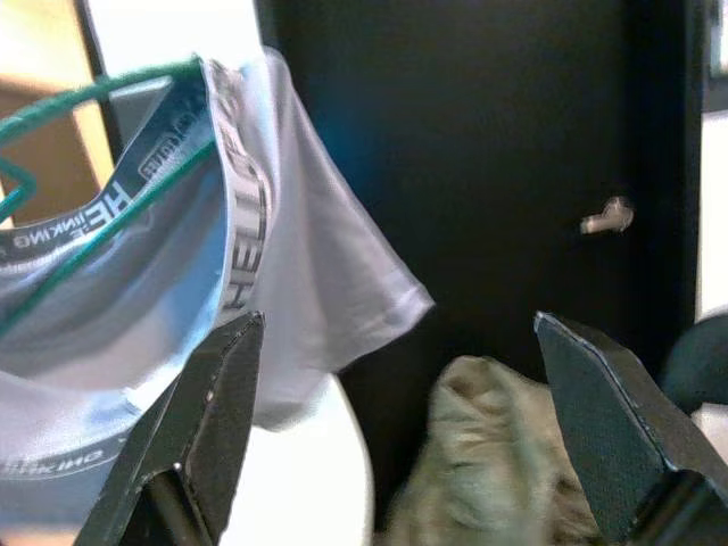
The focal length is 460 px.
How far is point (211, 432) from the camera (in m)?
0.075
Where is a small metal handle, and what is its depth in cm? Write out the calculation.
Location: (604, 217)
Endpoints: (588, 235), (631, 204)
Span in pixels = √((631 - 588)² + (235 - 204)²) = 53 px
Physical span ≈ 11.6 cm
Depth = focal length · physical span / span in pixels = 460 · 11.6 / 53 = 100.7 cm
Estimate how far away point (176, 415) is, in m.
0.074
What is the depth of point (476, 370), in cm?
101.0
